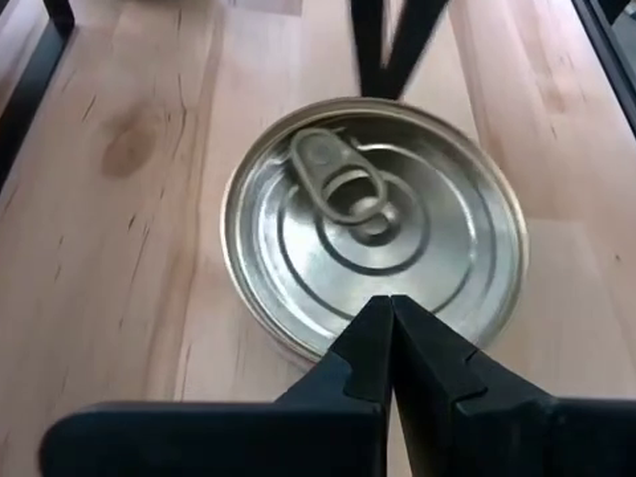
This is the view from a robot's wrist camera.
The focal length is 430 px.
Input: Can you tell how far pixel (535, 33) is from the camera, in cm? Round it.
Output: It's 25 centimeters away.
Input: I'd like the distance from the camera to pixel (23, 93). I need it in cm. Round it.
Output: Roughly 18 centimeters from the viewpoint.
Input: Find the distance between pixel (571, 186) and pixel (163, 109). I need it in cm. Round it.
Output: My estimate is 19 centimeters.
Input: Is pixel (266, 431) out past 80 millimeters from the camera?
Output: No.
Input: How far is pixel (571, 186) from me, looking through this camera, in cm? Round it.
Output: Its depth is about 20 centimeters.
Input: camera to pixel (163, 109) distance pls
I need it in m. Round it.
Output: Somewhere near 0.19 meters.
